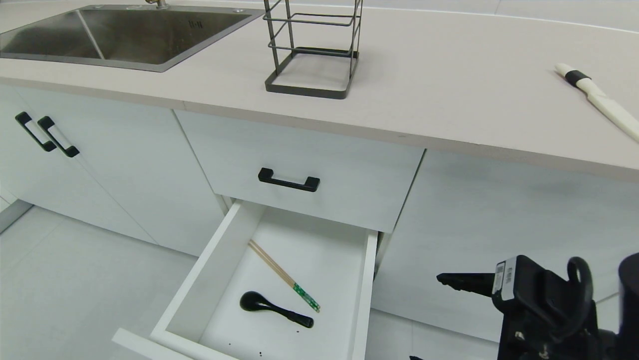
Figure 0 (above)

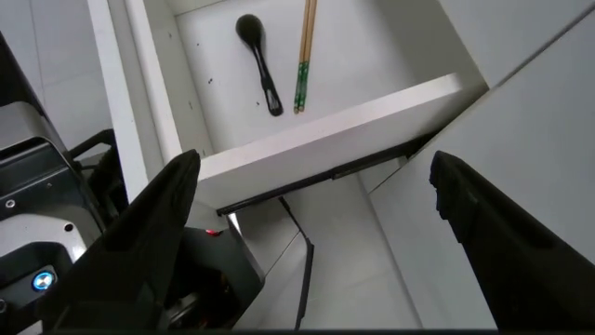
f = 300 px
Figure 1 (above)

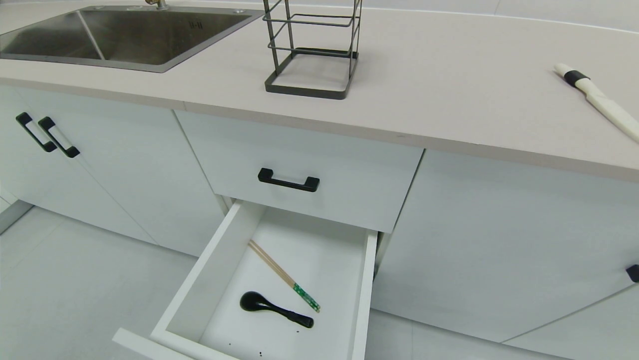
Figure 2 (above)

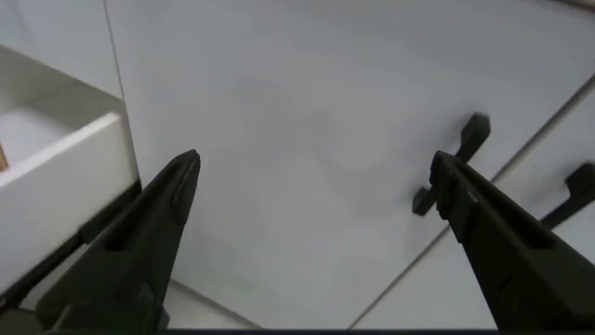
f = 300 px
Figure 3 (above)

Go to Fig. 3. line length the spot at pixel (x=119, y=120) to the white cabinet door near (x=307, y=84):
294 mm
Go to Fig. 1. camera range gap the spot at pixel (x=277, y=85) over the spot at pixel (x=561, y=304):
368 mm
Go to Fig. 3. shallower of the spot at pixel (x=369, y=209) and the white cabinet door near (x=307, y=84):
the white cabinet door near (x=307, y=84)
